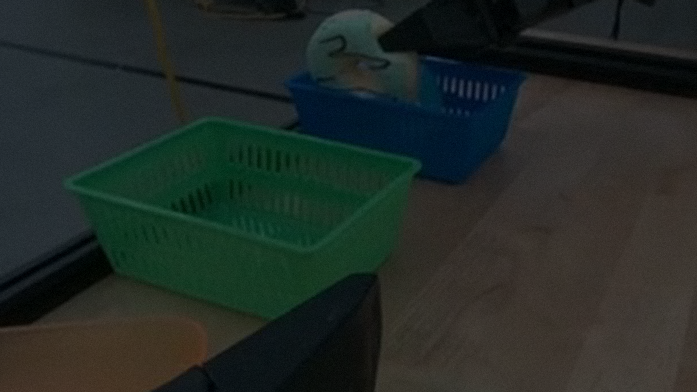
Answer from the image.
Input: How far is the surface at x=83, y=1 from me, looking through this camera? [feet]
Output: 14.3 ft.
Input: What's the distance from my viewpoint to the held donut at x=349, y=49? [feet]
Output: 1.7 ft.
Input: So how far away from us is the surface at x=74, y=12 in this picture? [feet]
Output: 13.5 ft.
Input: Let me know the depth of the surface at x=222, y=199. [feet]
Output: 1.6 ft.
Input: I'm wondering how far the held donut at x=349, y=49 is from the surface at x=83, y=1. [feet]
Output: 13.8 ft.
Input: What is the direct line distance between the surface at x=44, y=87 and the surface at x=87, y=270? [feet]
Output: 9.8 ft.
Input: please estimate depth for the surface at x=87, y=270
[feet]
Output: 1.4 ft.
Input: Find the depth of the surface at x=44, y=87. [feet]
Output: 10.5 ft.
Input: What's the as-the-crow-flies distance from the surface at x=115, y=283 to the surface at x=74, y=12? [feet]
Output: 13.2 ft.
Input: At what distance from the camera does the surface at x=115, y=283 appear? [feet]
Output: 1.4 ft.
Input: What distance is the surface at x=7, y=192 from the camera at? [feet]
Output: 7.8 ft.
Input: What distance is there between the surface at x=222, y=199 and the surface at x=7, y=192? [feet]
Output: 6.8 ft.
